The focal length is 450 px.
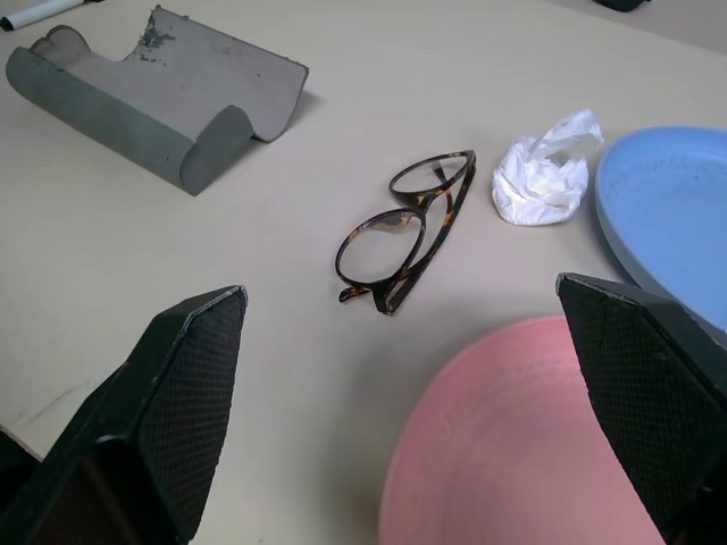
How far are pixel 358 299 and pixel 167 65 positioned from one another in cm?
24.9

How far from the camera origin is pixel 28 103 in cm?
30.0

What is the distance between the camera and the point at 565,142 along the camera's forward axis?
0.857 ft

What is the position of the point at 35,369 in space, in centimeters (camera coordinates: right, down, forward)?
(-13.6, 4.2, 18.9)

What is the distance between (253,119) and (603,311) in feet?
0.910

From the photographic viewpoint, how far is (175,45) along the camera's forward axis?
0.337m

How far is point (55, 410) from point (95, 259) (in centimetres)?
7.9

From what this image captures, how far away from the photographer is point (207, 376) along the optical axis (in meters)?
0.077

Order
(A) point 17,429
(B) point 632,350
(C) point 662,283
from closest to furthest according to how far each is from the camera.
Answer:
(B) point 632,350 → (A) point 17,429 → (C) point 662,283

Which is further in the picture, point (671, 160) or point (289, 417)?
point (671, 160)

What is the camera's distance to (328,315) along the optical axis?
0.220 metres

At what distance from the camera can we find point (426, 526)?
0.533 feet

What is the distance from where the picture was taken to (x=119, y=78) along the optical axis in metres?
0.319

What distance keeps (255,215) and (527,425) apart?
17.7 centimetres

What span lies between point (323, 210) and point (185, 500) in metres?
0.210

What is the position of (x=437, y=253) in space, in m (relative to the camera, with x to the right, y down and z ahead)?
(0.045, -0.010, 0.252)

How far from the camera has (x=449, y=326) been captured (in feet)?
0.730

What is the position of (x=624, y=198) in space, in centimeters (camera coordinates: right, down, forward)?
(17.2, -4.7, 28.6)

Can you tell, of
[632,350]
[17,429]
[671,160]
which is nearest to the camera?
[632,350]

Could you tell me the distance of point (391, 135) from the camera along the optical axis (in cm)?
31.8

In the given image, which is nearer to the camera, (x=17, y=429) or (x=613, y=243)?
(x=17, y=429)

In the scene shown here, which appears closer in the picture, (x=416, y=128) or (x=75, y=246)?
(x=75, y=246)

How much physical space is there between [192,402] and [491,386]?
15.0 centimetres
